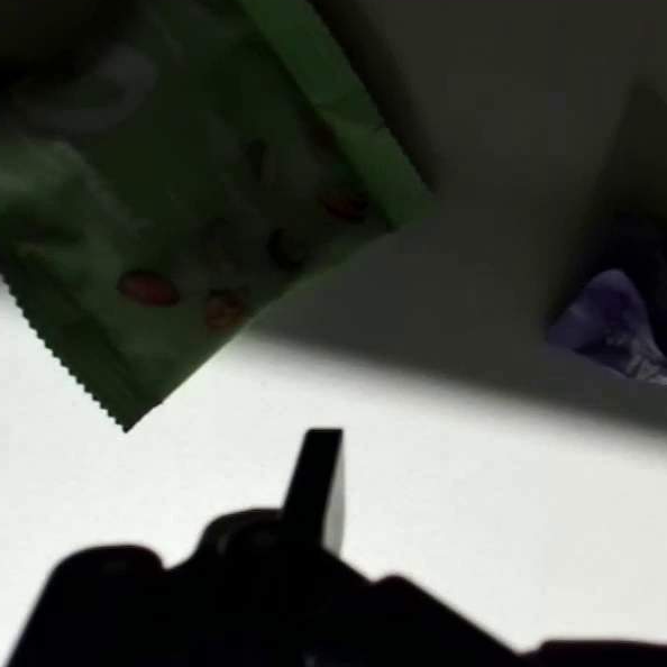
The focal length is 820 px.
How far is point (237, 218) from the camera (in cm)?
19.9
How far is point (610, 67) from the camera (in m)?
0.209
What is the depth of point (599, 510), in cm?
28.2
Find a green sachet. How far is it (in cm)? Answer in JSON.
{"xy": [172, 181], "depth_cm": 18.8}
